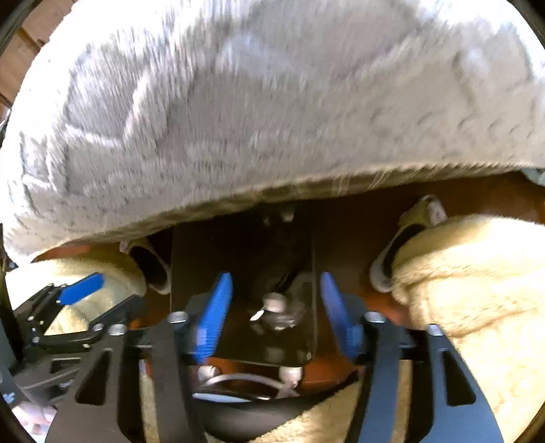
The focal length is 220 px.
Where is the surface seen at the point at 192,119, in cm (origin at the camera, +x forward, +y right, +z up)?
(7.9, -3.4, 4.3)

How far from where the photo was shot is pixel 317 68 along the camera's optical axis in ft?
0.200

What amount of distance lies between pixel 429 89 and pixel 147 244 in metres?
0.631

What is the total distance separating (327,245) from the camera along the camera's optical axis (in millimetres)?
443

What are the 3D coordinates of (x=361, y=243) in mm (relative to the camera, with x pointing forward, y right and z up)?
(428, 190, -47)

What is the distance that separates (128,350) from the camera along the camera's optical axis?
0.055m

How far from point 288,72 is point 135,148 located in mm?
79

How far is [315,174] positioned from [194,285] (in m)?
0.223

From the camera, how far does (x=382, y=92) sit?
0.070 meters

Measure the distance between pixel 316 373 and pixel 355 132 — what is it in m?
0.458

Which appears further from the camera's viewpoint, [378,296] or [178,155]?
[378,296]

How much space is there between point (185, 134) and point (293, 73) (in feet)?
0.176

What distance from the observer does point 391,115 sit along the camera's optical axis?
0.082m

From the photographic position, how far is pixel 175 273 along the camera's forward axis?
0.893 feet

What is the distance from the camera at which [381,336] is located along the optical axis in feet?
0.197

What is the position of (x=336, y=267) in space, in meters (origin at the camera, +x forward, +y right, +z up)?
(0.431, 0.134, -0.095)

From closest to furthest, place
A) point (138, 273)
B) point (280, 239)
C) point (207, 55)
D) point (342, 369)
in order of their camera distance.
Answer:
point (207, 55) < point (280, 239) < point (342, 369) < point (138, 273)

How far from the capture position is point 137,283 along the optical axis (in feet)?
1.293

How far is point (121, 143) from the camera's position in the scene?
0.081 m

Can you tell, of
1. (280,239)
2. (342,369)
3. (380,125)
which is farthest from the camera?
(342,369)

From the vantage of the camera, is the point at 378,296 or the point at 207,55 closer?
the point at 207,55

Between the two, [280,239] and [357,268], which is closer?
[280,239]

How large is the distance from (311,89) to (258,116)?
2.5 centimetres
